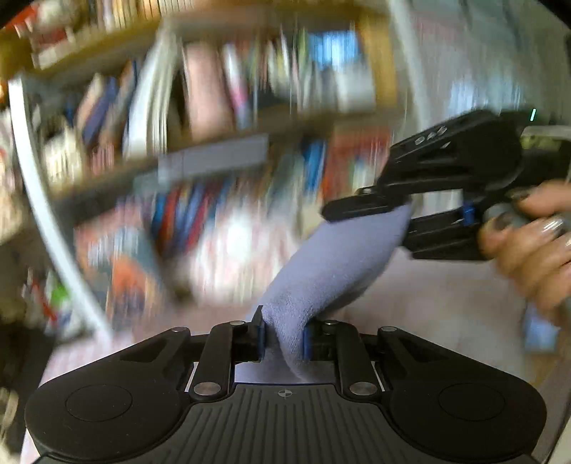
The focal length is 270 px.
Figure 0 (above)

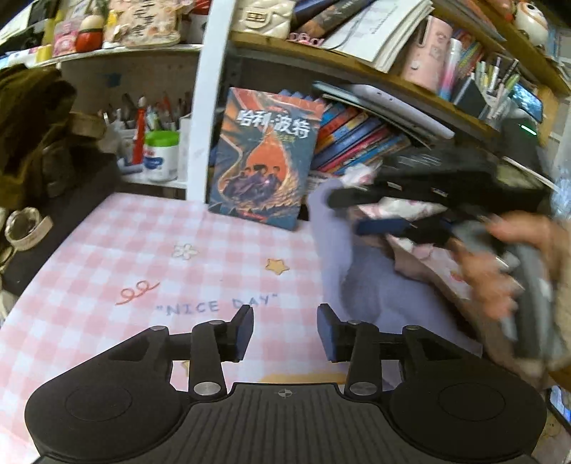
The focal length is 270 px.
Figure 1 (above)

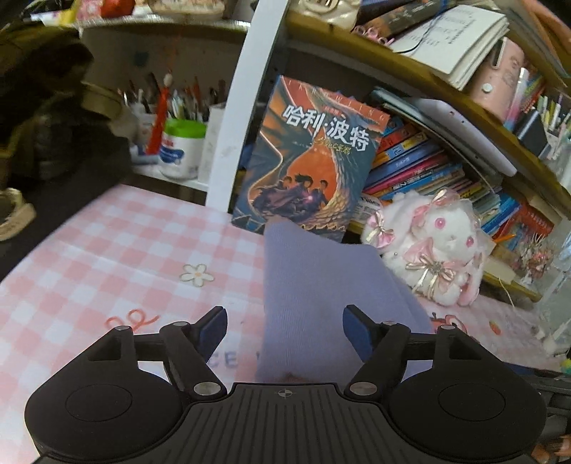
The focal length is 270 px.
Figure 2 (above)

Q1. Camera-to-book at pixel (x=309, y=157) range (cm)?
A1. Looks like 35 cm.

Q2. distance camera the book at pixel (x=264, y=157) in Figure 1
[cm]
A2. 44 cm from the camera.

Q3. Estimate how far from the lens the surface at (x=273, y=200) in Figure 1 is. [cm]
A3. Maybe 46 cm.

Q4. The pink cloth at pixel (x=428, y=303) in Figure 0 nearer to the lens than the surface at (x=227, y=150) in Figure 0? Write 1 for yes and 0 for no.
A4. 1

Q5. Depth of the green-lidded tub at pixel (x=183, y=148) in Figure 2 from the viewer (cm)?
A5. 42 cm or so.

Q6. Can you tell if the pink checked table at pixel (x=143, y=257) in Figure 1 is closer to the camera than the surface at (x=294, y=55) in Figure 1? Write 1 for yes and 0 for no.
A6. 1

